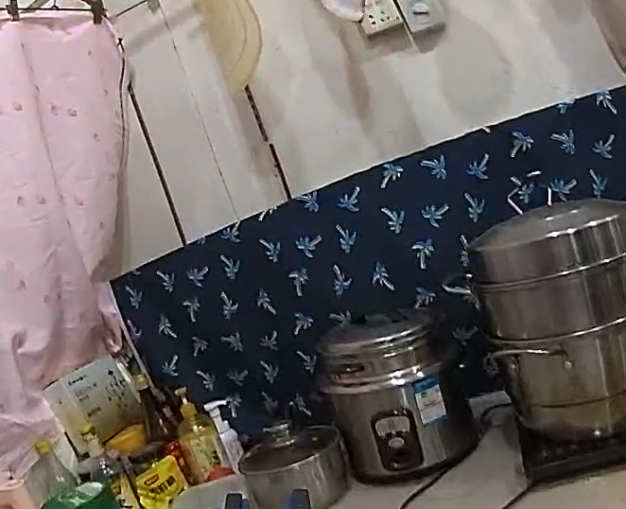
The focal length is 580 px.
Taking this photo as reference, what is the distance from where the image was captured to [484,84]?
1.195 meters

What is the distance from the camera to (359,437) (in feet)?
3.101

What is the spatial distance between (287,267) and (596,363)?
67.6cm

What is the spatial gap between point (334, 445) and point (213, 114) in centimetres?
81.2

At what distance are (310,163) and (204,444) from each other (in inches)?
25.54

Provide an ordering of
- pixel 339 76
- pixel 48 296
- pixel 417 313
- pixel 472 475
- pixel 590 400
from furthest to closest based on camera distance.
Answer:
pixel 339 76 → pixel 48 296 → pixel 417 313 → pixel 472 475 → pixel 590 400

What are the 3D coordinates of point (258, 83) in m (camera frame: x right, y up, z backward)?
(-0.119, 0.398, -1.318)

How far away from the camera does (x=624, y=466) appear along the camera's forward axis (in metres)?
0.727

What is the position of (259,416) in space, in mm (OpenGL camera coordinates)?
(-124, -379, -1336)

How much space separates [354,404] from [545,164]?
0.587 metres

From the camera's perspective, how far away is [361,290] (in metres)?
1.195

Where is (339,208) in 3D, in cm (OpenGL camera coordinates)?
(5.3, 9.3, -118.4)

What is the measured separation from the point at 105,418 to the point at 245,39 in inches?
32.75

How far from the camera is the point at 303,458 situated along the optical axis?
36.43 inches

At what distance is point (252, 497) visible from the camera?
37.53 inches

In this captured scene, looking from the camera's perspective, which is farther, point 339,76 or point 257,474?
point 339,76

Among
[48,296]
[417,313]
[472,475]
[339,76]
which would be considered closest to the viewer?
[472,475]

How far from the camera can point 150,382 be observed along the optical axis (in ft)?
4.504

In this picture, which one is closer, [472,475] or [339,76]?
[472,475]

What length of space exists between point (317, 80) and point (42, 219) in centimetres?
66.2

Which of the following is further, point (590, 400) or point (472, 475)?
point (472, 475)

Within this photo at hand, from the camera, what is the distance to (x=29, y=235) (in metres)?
1.103

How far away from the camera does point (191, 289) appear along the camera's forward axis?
51.36 inches
